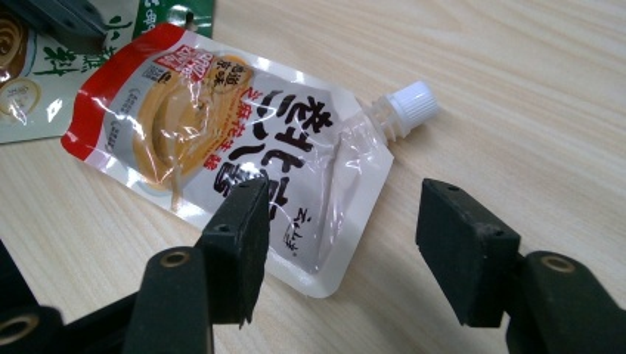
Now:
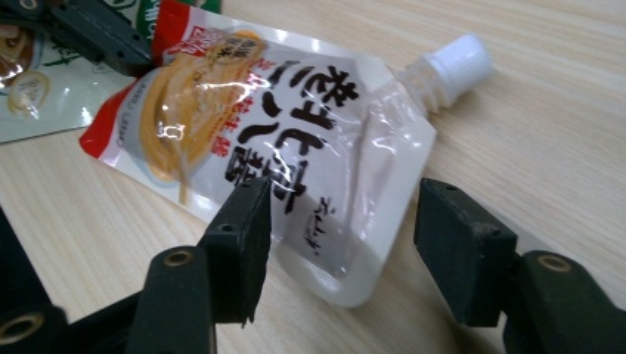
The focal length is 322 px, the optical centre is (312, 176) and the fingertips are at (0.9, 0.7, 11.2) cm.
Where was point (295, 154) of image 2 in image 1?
[278, 171]
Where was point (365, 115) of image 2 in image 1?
[337, 141]
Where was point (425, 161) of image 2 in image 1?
[385, 180]
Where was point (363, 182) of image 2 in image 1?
[334, 196]
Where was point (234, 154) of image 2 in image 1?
[222, 168]
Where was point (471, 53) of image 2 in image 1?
[422, 96]
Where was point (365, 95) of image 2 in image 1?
[338, 123]
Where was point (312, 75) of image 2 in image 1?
[294, 104]
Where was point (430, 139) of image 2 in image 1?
[389, 163]
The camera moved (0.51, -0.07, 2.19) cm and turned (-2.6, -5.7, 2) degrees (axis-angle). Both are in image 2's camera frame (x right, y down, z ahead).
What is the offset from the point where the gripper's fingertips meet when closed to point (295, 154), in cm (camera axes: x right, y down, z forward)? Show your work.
Match in image 1: (278, 171)
Lens distortion: small
Corrected for the turn = (278, 171) rotated by (2.6, 5.7, -2) degrees = (310, 157)
Parallax in x = 310 - 295 = 15 px
Pixels from centre = 310 - 312 = -2 px
Depth = (focal length × move right - pixels from centre × move ahead) / parallax = (322 × 0.51 - (-2) × 2.19) / 15 = (164.22 - (-4.38)) / 15 = 168.6 / 15 = 11.2 cm
Right of the camera = (x - centre x) × depth / focal length = (295 - 312) × 11.2 / 322 = -0.6 cm
Down from the camera = (y - centre y) × depth / focal length = (154 - 176) × 11.2 / 322 = -0.8 cm
Offset = (right, down, depth) - fingertips = (-0.6, -0.8, 11.2) - (0.9, 0.7, 11.2) = (-1.5, -1.5, 0.0) cm
Between the fingers? maybe
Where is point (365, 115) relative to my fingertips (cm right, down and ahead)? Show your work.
Match in image 1: (337, 141)
Lens distortion: small
Corrected for the turn = (337, 141) rotated by (2.6, 5.7, -2) degrees = (368, 124)
Parallax in y = 124 - 115 = 9 px, too small to triangulate
Estimated depth ≈ 11.4 cm
Right of the camera = (x - centre x) × depth / focal length = (365 - 312) × 11.4 / 322 = 1.9 cm
Down from the camera = (y - centre y) × depth / focal length = (115 - 176) × 11.4 / 322 = -2.2 cm
Offset = (right, down, depth) - fingertips = (1.9, -2.2, 11.4) - (0.9, 0.7, 11.2) = (1.0, -2.9, 0.2) cm
Between the fingers? no
